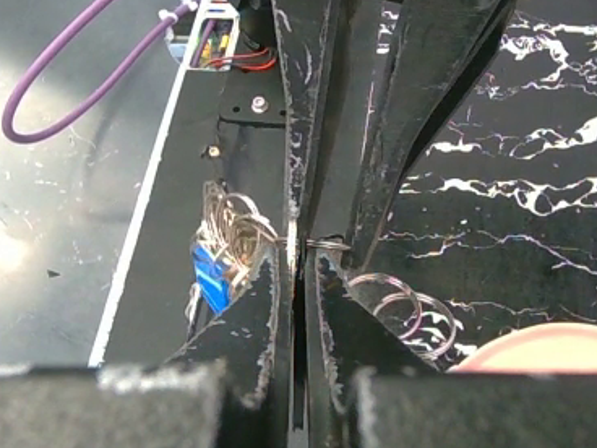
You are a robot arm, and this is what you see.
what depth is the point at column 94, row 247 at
19.5 in
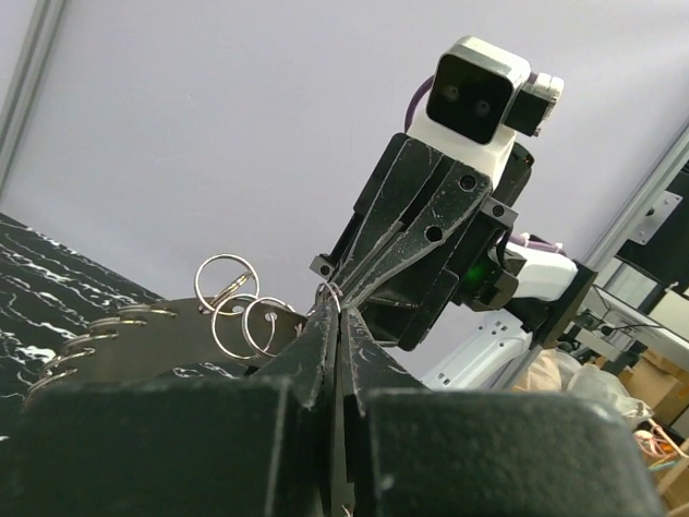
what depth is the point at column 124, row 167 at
30.3 in
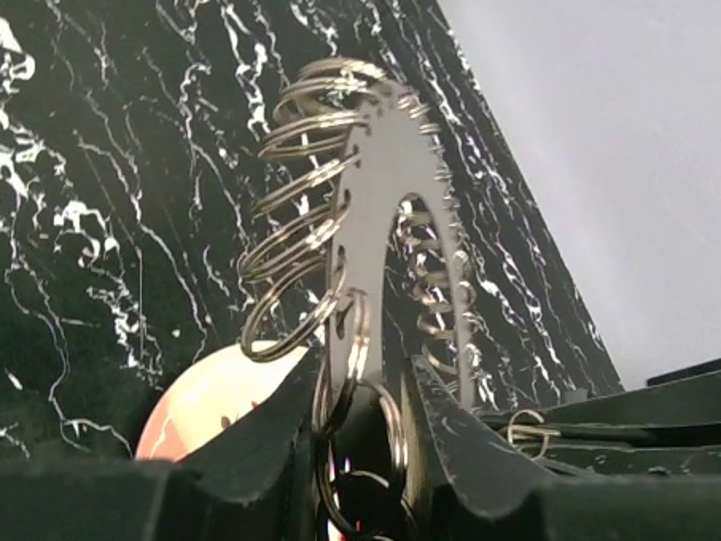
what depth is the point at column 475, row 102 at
31.9 in
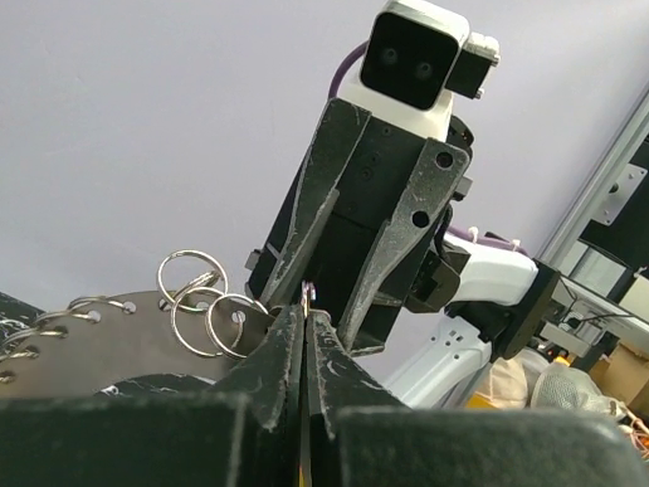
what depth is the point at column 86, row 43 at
27.6 in
